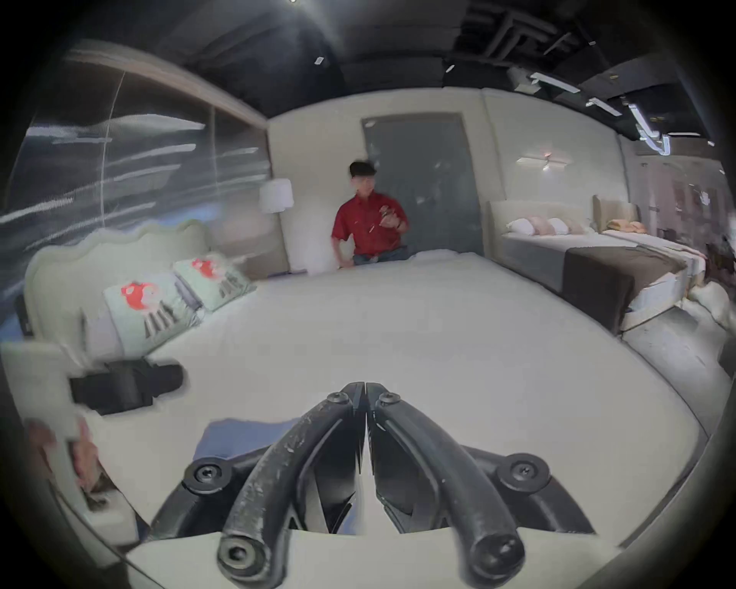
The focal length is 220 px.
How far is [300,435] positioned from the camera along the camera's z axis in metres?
0.06

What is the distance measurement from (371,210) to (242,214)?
58.84 inches

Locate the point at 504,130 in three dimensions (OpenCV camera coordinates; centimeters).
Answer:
(196.8, -236.2, 213.7)

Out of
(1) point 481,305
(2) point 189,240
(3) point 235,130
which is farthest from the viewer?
(3) point 235,130

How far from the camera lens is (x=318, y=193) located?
2.73 m

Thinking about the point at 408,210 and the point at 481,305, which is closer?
the point at 481,305

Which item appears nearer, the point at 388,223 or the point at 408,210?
the point at 388,223

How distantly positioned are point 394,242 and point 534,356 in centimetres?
139.3

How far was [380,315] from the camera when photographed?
638 millimetres

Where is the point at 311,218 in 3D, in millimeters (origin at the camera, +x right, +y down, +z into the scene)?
(-782, -1055, 2828)

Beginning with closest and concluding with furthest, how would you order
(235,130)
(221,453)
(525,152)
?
1. (221,453)
2. (235,130)
3. (525,152)

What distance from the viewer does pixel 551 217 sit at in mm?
2206

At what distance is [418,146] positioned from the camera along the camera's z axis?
95.55 inches

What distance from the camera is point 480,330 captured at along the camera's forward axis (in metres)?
0.47

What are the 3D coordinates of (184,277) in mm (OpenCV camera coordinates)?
(-1019, -97, 927)

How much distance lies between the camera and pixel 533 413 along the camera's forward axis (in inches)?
8.81

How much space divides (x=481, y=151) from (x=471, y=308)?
9.666 feet

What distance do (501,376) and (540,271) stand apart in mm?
1943

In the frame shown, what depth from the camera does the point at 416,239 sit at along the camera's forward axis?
282.7cm

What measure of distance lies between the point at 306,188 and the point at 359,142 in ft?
3.19

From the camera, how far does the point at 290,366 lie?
1.464 ft

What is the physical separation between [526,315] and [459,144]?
292.4 centimetres

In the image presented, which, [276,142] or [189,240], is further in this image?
[276,142]
